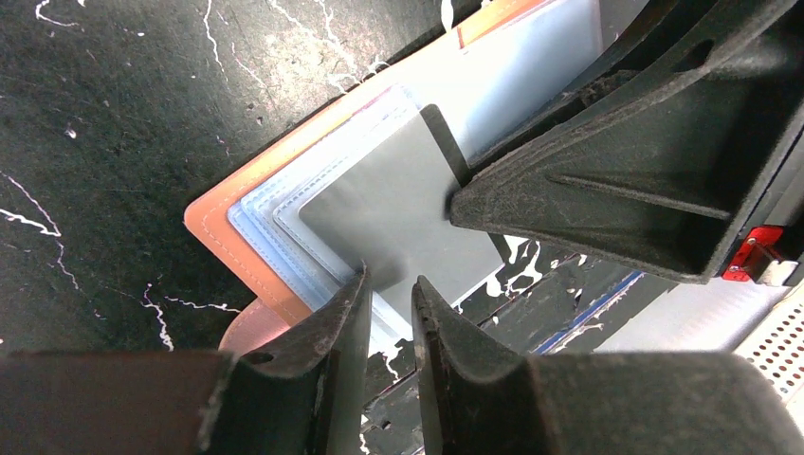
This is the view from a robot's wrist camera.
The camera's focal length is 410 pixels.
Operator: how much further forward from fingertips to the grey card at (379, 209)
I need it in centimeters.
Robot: It's 1.1cm.
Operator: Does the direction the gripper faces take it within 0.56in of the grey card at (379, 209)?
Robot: no
